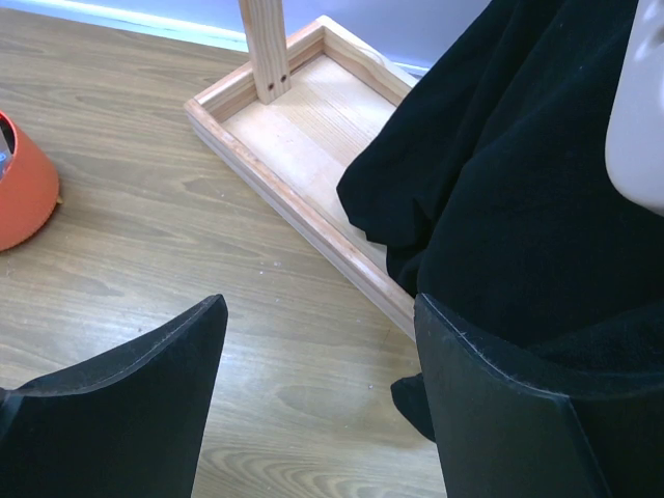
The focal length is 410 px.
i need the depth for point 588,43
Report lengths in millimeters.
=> Somewhere near 177 mm.
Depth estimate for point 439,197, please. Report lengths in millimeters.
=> 328 mm or so.
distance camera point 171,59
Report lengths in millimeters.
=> Maybe 588 mm.
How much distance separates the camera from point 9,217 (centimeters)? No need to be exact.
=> The depth is 42 cm.
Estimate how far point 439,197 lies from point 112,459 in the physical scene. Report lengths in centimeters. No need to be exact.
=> I get 29 cm.
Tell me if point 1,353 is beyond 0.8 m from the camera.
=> No.
